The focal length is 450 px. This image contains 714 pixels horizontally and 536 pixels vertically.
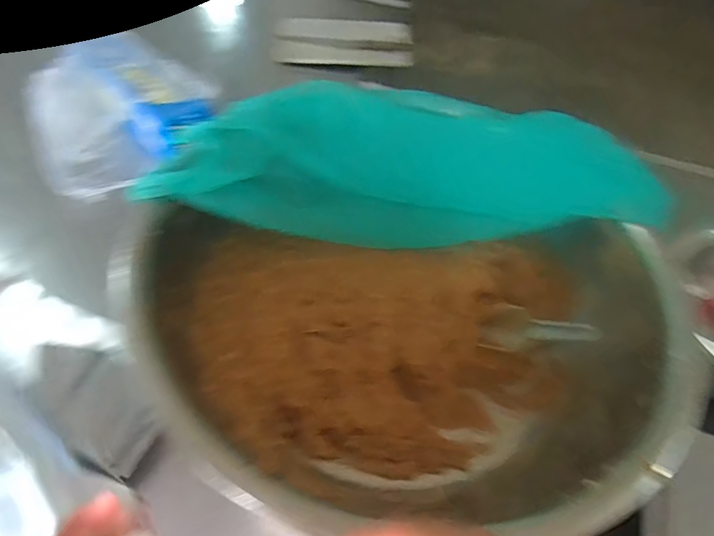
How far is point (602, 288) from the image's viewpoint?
2.102 feet

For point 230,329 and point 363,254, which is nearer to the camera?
point 230,329

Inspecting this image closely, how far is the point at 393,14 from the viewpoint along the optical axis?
58.91 inches

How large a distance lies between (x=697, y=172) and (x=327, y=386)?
1.067 m

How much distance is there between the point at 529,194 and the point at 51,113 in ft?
2.813

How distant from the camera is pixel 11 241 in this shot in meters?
1.768

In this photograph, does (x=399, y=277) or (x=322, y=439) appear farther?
(x=399, y=277)

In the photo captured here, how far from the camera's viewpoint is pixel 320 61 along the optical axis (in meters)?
1.273

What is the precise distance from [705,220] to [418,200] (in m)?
0.945

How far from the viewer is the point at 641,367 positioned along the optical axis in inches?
21.00

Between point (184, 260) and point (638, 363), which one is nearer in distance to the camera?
point (638, 363)

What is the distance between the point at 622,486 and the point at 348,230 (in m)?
0.494

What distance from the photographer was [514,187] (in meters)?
0.703

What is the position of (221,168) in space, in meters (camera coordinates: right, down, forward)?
(-0.188, -0.138, 0.628)

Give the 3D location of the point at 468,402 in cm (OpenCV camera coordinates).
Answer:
(15.2, 18.4, 61.7)

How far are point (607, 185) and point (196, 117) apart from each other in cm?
70.1

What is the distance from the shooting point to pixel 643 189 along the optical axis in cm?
70.0

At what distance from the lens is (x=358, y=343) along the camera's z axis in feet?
1.977

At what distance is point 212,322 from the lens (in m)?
0.597

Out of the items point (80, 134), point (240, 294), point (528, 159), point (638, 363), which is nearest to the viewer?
point (638, 363)

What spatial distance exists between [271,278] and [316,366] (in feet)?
0.469

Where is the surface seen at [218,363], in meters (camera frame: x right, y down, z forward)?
(-0.172, 0.118, 0.563)

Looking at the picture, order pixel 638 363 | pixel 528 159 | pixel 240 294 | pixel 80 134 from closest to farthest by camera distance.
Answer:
pixel 638 363
pixel 240 294
pixel 528 159
pixel 80 134
